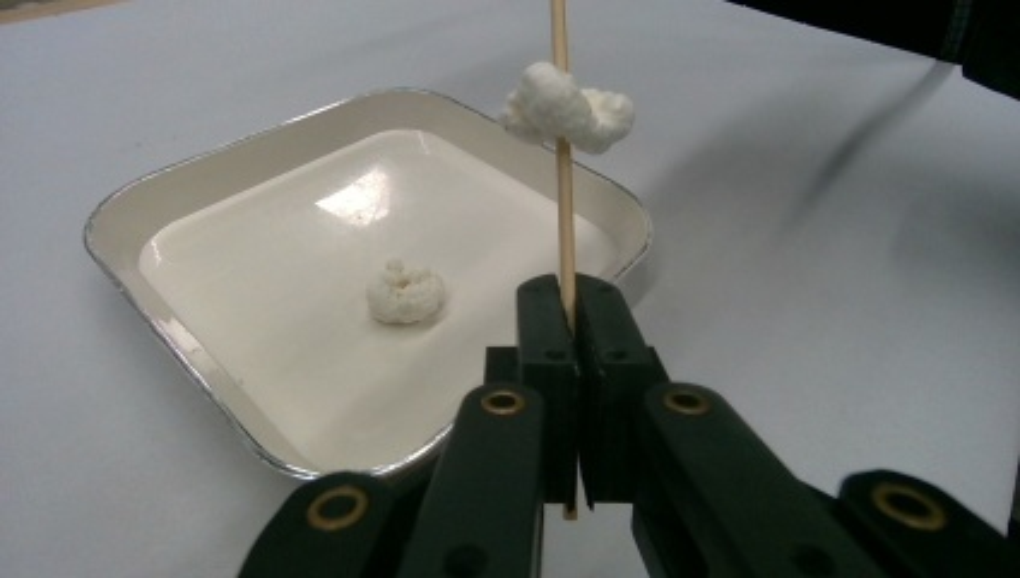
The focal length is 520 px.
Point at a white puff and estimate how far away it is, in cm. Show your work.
Position in the image: (405, 295)
Opposite edges: (371, 284), (439, 307)
Apparent size = sqrt((439 - 371)^2 + (307 - 284)^2) = 72 px
Physical size: about 2.2 cm
Depth = focal length * physical size / apparent size = 520 * 2.2 / 72 = 15.9 cm
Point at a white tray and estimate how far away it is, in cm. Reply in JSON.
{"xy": [241, 242], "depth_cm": 19.0}
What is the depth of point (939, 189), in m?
0.249
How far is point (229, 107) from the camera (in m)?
0.260
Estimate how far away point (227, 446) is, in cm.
13.8
